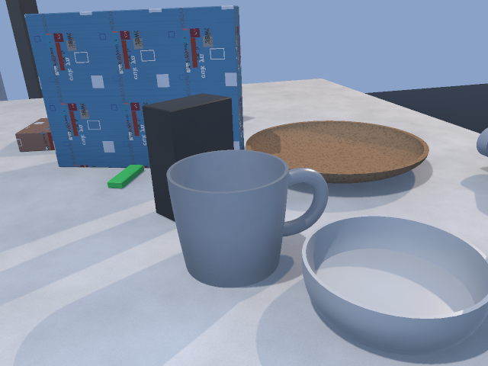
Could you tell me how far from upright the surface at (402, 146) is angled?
around 56°
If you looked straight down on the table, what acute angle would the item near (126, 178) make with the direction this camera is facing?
around 12°
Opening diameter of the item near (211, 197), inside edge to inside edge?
around 71 millimeters
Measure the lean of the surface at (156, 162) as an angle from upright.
around 0°
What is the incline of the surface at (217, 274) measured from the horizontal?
around 83°
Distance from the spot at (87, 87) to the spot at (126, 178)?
around 107 millimeters
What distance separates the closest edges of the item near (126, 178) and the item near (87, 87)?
around 7 millimeters
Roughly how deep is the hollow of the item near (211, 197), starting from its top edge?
around 63 millimeters
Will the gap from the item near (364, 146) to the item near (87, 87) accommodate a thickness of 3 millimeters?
yes
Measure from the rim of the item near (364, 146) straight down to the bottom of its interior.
around 20 millimeters
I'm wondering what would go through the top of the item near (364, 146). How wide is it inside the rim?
around 178 millimeters
